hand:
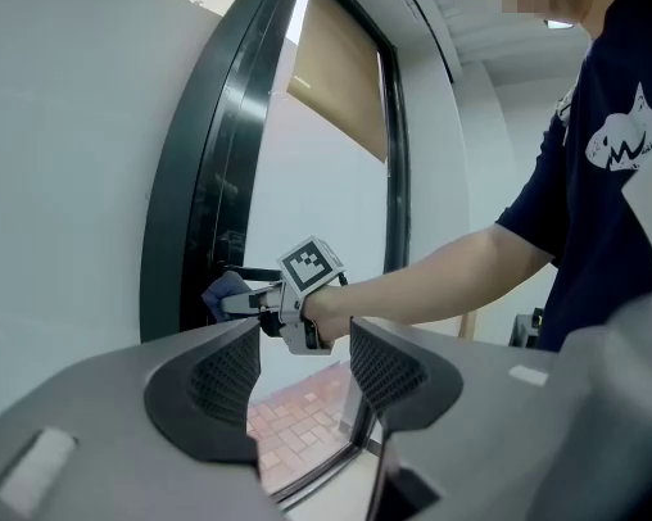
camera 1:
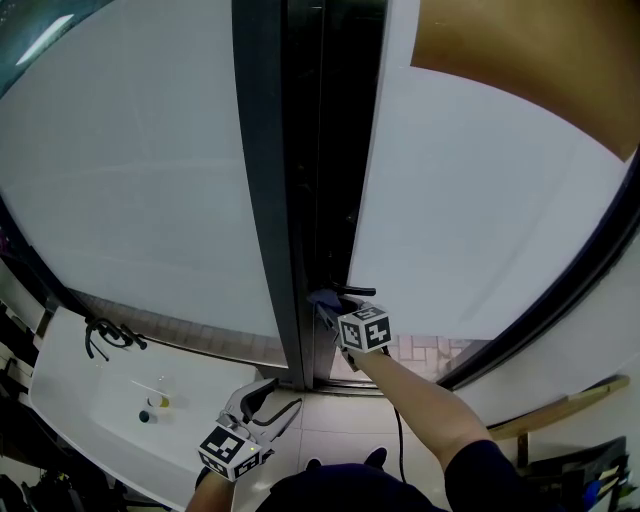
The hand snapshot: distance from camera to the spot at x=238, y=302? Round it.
around 28 cm

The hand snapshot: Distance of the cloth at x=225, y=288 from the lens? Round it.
around 29 cm

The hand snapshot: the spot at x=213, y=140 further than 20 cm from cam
yes

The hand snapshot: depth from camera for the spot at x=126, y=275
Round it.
around 20 cm

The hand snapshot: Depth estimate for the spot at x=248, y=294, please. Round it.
around 28 cm

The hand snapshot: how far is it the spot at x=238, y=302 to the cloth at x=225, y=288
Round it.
around 3 cm

